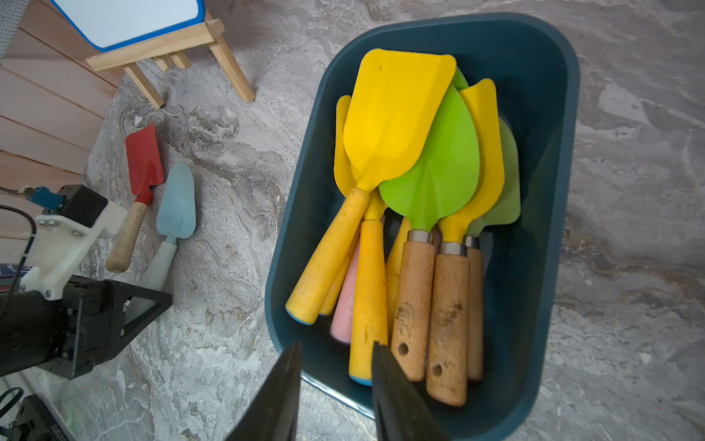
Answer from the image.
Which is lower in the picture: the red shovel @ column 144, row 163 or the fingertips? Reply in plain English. The fingertips are lower in the picture.
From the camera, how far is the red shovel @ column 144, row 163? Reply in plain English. It's about 35.9 centimetres away.
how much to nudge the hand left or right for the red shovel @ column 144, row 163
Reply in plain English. Close to 28.5 centimetres to the left.
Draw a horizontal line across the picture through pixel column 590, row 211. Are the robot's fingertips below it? Yes.
